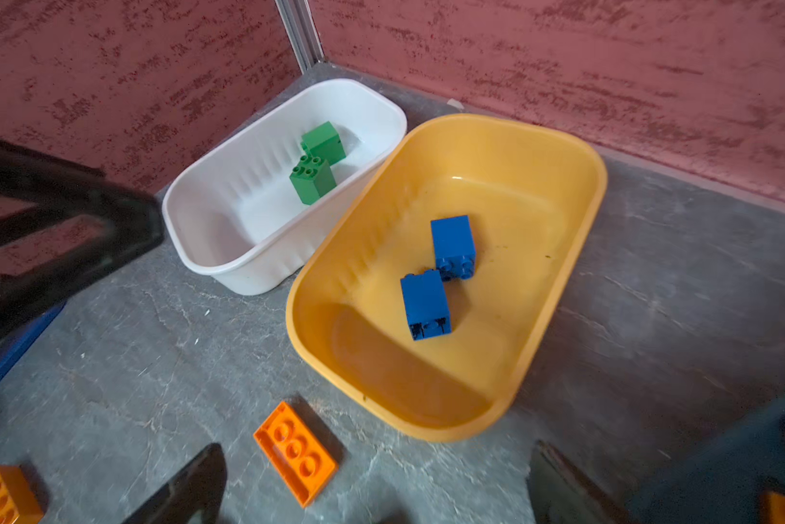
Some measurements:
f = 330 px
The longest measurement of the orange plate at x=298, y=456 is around 0.066 m.
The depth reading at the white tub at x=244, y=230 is 0.379 m.
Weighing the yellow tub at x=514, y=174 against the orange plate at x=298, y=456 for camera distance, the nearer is the orange plate.
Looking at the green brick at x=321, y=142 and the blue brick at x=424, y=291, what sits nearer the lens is the blue brick.
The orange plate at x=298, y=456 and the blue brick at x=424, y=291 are 0.145 m apart.
